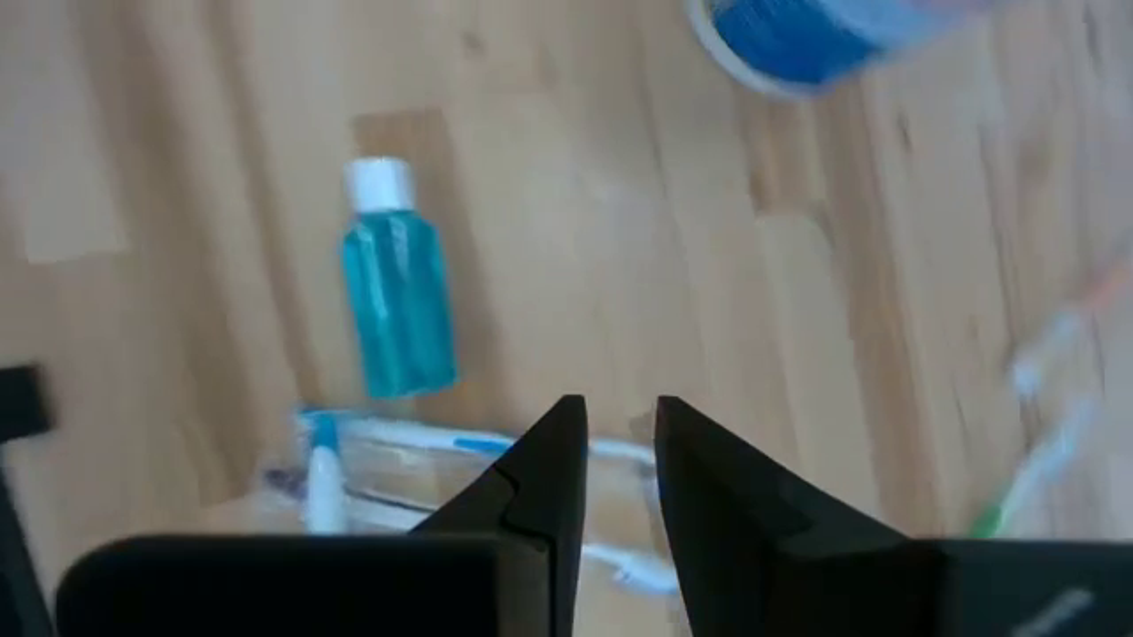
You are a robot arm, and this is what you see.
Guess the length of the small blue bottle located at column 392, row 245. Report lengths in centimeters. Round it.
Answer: around 9 cm
